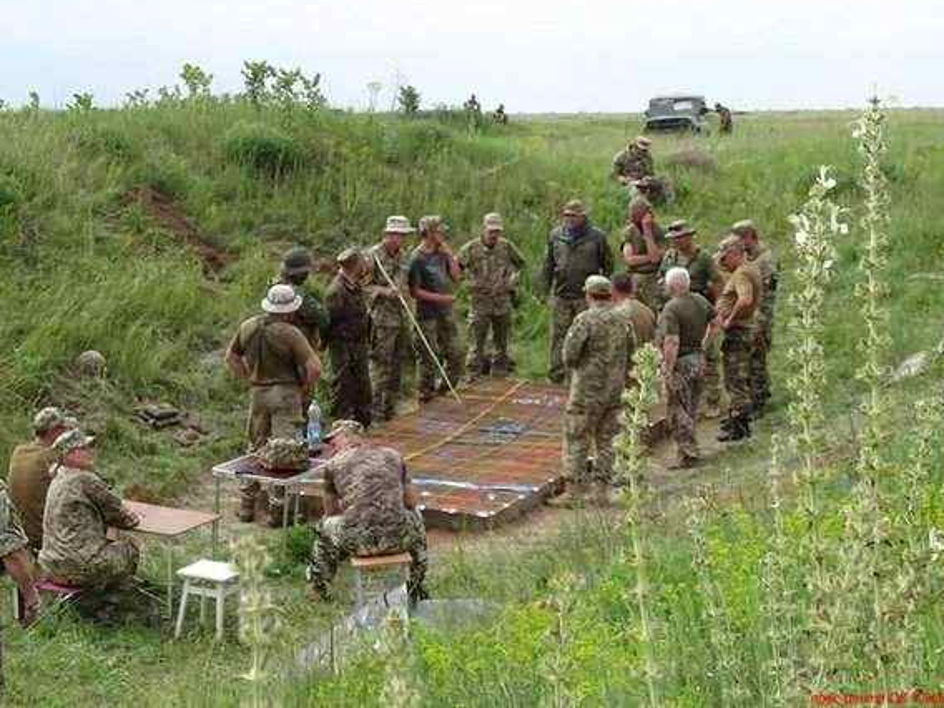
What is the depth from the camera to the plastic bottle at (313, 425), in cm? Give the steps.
Edges: (315, 400), (313, 450)
Physical size across the view ≈ 40.6 cm
Apparent size = √((315 − 313)² + (450 − 400)²) = 50 px
Focal length ≈ 1370 px
Depth = focal length × physical size / apparent size = 1370 × 40.6 / 50 = 1112.4 cm
